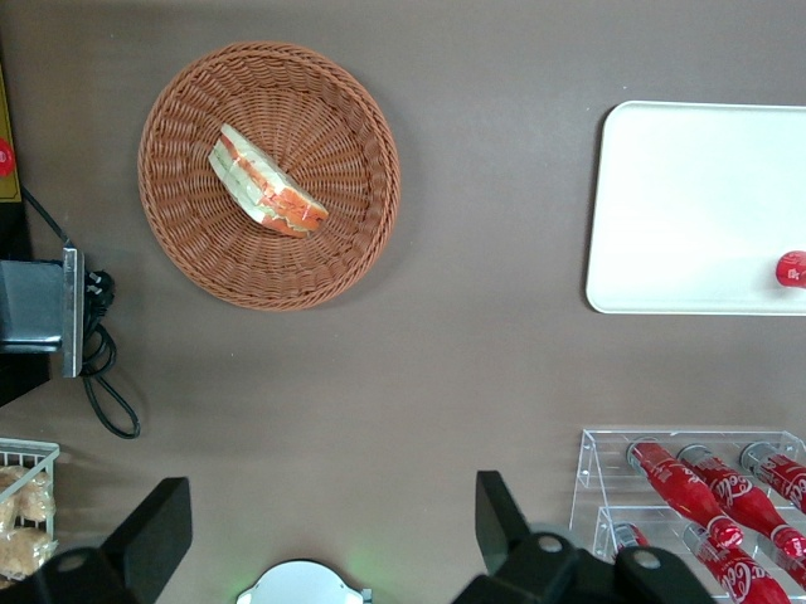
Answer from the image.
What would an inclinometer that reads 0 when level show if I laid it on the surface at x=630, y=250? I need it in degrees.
about 0°

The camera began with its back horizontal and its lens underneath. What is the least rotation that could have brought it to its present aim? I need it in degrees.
about 12°

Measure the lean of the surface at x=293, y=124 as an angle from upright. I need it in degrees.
about 85°

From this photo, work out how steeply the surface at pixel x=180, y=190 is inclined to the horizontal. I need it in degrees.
about 45°

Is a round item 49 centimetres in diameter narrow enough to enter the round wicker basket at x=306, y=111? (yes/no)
no

